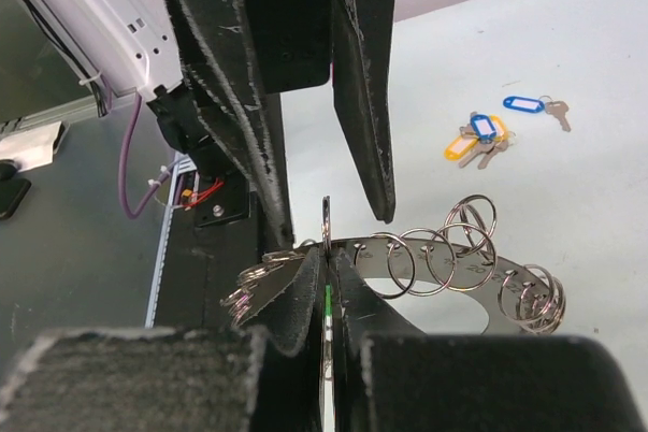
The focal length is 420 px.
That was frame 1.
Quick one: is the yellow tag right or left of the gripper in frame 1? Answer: Right
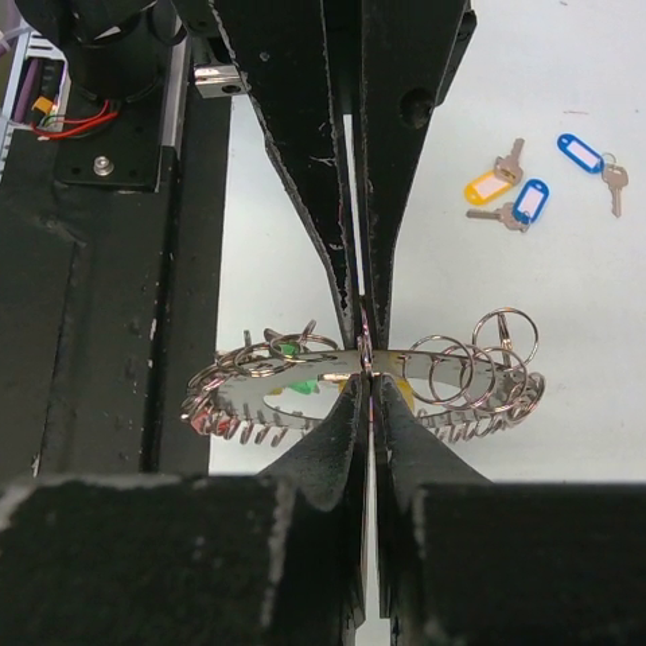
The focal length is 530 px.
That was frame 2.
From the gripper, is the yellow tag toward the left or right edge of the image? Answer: Right
